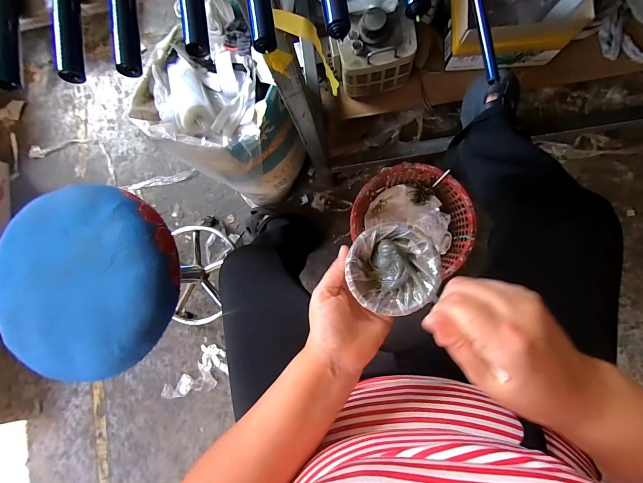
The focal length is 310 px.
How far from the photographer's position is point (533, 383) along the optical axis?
17.5 cm

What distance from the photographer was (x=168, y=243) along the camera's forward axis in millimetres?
530

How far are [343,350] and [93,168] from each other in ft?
4.004

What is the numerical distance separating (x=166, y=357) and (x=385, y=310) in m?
1.005

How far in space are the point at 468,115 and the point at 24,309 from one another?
3.148ft

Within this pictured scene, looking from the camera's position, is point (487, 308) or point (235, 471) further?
point (235, 471)

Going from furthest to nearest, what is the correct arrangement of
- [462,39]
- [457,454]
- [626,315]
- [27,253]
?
1. [626,315]
2. [462,39]
3. [27,253]
4. [457,454]

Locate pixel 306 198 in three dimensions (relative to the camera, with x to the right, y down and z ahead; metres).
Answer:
(-0.049, -0.142, 1.025)

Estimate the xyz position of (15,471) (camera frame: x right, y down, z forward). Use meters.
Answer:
(-1.013, 0.759, 1.032)

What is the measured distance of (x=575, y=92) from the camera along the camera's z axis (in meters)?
0.928

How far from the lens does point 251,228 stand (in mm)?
950

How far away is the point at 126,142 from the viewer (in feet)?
3.638

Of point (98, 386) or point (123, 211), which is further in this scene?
point (98, 386)

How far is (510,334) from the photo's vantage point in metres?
0.174

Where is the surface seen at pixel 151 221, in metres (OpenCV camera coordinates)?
(-0.283, -0.034, 0.520)

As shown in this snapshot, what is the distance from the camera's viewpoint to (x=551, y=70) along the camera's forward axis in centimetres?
90.3

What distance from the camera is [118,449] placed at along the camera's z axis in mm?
1028

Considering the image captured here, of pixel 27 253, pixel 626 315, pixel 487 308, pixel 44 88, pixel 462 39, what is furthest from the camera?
pixel 44 88

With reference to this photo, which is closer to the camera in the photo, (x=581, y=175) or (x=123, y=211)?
(x=123, y=211)

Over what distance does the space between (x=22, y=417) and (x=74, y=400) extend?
0.173 metres

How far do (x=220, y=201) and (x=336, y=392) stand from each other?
0.901 meters

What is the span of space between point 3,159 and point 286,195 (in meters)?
1.045

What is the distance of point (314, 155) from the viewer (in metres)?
0.711
